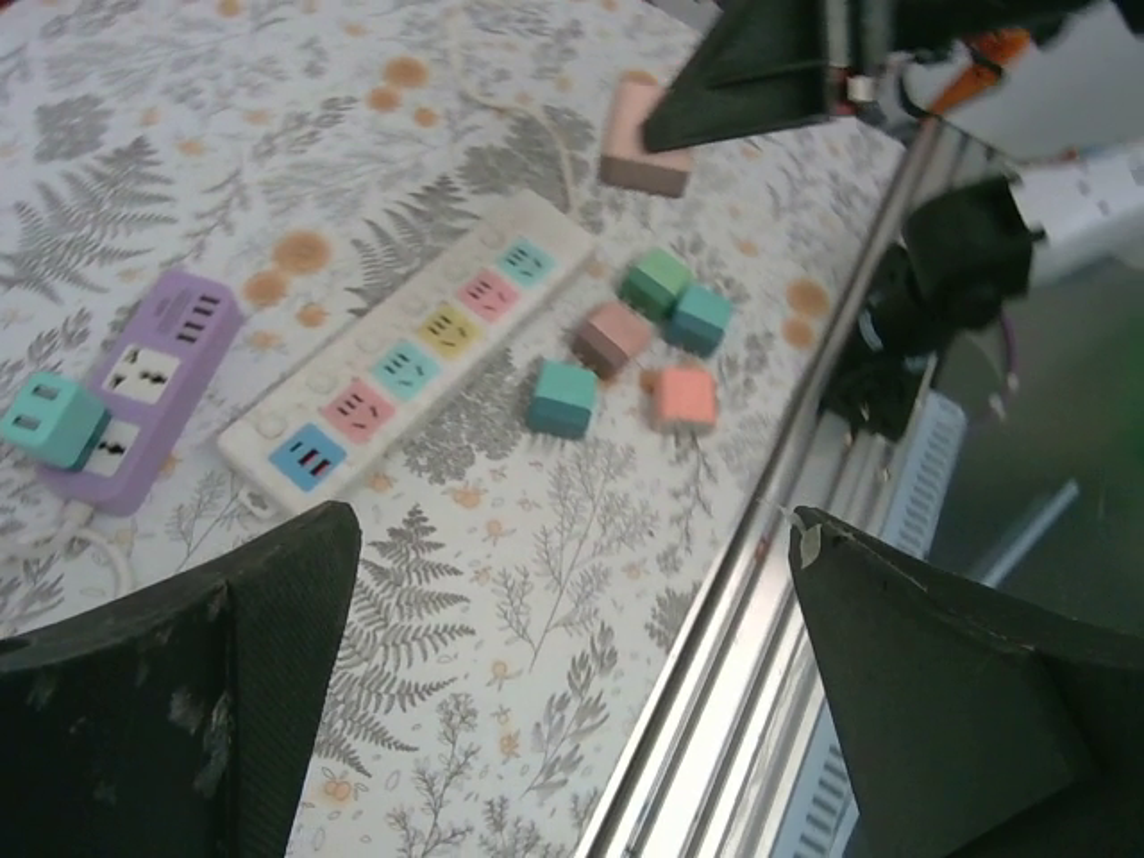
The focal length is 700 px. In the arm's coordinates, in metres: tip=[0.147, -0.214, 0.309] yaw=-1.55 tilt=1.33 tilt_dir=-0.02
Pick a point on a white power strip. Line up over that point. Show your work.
White power strip: pixel (324, 428)
Spot straight below the gripper: (485, 683)
Gap right in the image ≈ -0.110 m
Gap up in the image ≈ 0.144 m
Image right, in the arm's axes = (cos(yaw), sin(yaw)) = (cos(-1.55), sin(-1.55)) = (0.021, -1.000)
Image up, in the arm's axes = (-sin(yaw), cos(yaw)) = (1.000, 0.021)
Move = gap right × image right + gap up × image up = -0.110 × (0.021, -1.000) + 0.144 × (1.000, 0.021) = (0.142, 0.113) m
New position = tip + move = (0.147, -0.214) + (0.142, 0.113) = (0.289, -0.101) m
Length of the move = √(0.142² + 0.113²) = 0.181 m
Lined up already (within 0.02 m)? 0.181 ≥ 0.02, so no
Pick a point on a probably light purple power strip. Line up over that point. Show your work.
Probably light purple power strip: pixel (152, 379)
Spot straight below the gripper: (485, 683)
Gap right in the image ≈ -0.216 m
Gap up in the image ≈ 0.167 m
Image right, in the arm's axes = (cos(yaw), sin(yaw)) = (cos(-1.55), sin(-1.55)) = (0.021, -1.000)
Image up, in the arm's axes = (-sin(yaw), cos(yaw)) = (1.000, 0.021)
Move = gap right × image right + gap up × image up = -0.216 × (0.021, -1.000) + 0.167 × (1.000, 0.021) = (0.162, 0.220) m
New position = tip + move = (0.147, -0.214) + (0.162, 0.220) = (0.309, 0.006) m
Length of the move = √(0.162² + 0.220²) = 0.273 m
Lined up already (within 0.02 m)? 0.273 ≥ 0.02, so no
